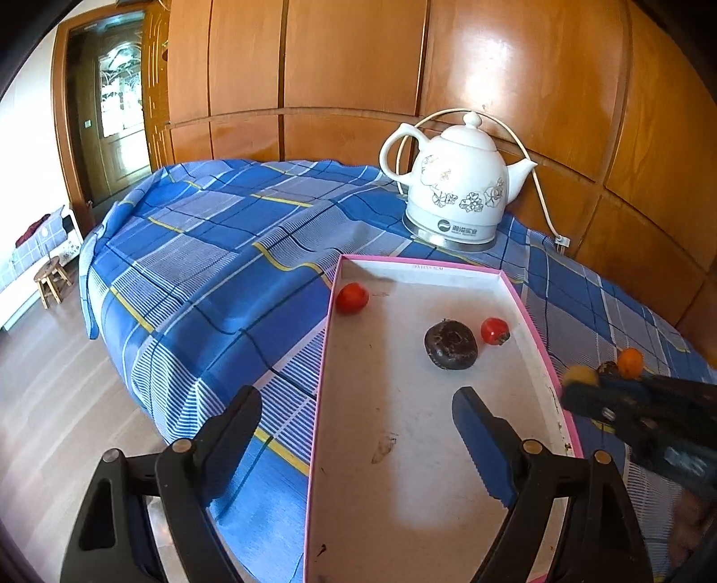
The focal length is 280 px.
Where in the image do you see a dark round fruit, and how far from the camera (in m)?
[452, 345], 0.207 m

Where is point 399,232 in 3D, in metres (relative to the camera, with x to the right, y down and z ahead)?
(0.064, -0.115, 0.387)

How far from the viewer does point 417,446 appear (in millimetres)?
170

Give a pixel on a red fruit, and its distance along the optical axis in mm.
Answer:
[352, 298], 248 mm

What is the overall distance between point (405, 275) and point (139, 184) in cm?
66.6

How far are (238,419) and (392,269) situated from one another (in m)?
0.23

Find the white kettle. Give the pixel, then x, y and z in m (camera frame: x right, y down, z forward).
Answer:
[452, 187], at (0.124, -0.160, 0.314)

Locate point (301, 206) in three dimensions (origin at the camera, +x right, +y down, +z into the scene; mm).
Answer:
(-92, -180, 437)

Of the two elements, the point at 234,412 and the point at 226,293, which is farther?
the point at 226,293

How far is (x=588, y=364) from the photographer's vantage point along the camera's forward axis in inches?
9.00

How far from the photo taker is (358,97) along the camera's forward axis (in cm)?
47.4

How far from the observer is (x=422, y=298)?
0.918 feet

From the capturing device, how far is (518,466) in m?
0.06

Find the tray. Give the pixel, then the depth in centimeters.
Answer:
(447,449), 16.8 centimeters

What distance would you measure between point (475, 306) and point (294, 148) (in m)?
0.64

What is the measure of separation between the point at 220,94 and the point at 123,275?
747 mm

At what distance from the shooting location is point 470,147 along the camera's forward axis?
0.955 feet

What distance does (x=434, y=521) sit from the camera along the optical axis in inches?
5.15

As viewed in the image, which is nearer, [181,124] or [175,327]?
[175,327]

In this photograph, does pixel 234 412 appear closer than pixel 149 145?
Yes

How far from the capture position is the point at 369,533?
0.12 meters

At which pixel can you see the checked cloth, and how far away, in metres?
(202, 251), 0.337 metres
